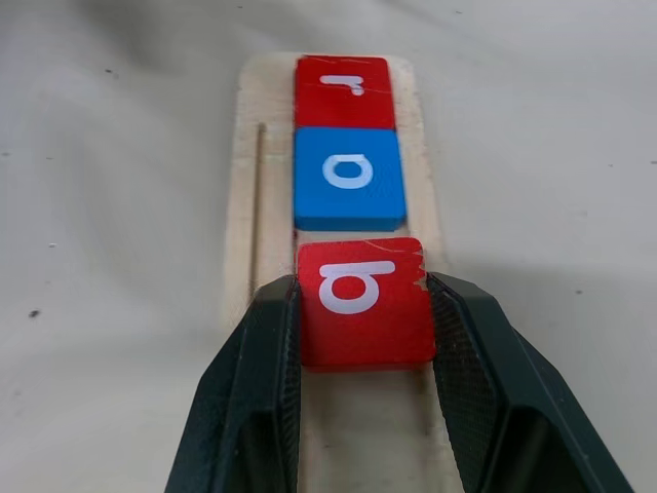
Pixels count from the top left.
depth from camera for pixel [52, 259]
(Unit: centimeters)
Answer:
About 11.7 cm from the camera.
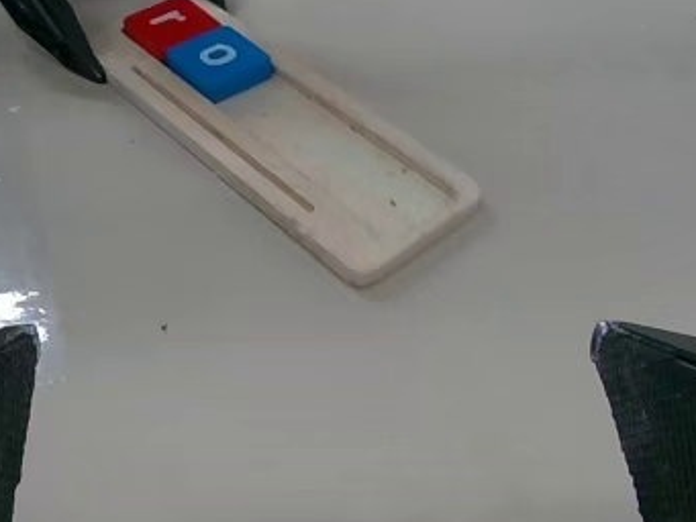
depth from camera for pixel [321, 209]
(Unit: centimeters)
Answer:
About 26.6 cm from the camera.
